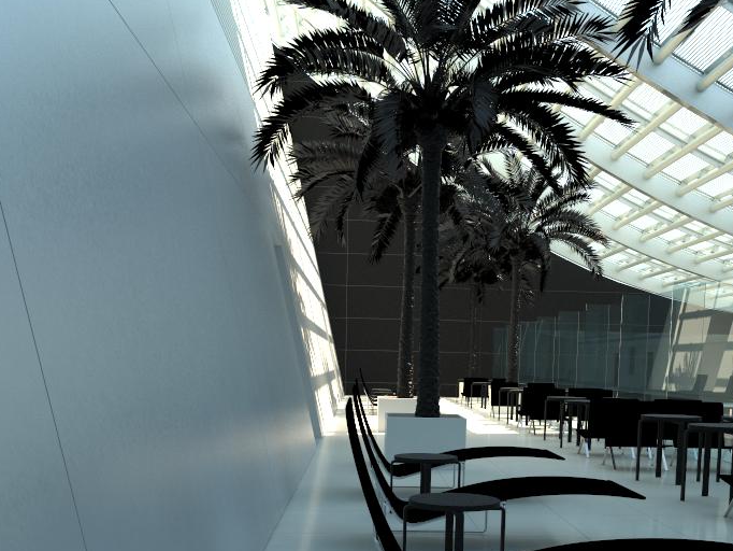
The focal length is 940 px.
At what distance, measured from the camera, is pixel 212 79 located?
1039 cm

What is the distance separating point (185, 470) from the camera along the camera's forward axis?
4443 millimetres

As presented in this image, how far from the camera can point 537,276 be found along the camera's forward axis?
37.1m

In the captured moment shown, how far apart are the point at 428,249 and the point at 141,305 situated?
8.14 metres

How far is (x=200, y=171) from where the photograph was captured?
7.66m

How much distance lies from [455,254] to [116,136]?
2970 cm

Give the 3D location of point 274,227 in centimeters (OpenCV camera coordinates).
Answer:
(-145, -72, 1536)

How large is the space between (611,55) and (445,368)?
64.7 feet

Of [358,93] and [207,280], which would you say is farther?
[358,93]

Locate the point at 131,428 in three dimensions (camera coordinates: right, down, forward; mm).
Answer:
(-921, 593, 3664)

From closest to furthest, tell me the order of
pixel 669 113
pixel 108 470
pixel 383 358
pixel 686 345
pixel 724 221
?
1. pixel 108 470
2. pixel 686 345
3. pixel 669 113
4. pixel 724 221
5. pixel 383 358

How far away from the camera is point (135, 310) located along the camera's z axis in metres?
4.26

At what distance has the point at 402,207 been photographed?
18.2 metres

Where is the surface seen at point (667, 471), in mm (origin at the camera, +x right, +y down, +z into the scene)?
(3876, 2470, 11684)

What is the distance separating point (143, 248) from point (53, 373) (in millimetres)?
1888

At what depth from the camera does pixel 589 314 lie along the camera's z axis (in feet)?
66.2

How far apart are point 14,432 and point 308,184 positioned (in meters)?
16.6

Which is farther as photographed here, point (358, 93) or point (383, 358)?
point (383, 358)

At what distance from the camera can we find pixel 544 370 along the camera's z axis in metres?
25.7

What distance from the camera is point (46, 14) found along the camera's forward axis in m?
4.01

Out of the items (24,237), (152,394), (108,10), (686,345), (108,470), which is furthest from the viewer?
(686,345)

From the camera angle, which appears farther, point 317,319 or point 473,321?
point 473,321

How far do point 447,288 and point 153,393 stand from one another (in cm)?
3306
